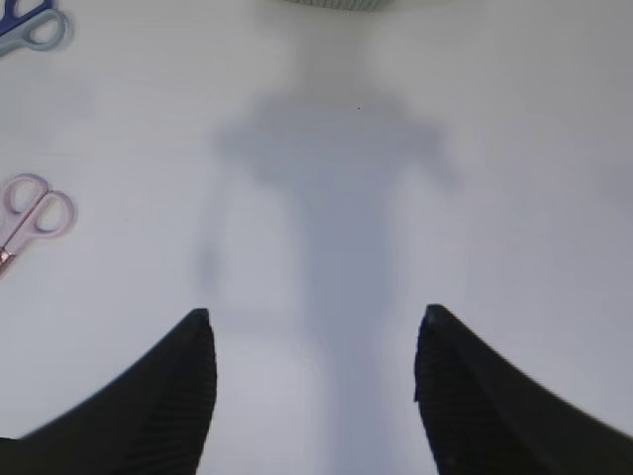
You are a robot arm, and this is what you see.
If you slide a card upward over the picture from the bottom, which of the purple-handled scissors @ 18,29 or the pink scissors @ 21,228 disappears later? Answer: the purple-handled scissors
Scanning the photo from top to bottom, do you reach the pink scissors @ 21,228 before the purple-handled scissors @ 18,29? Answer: no
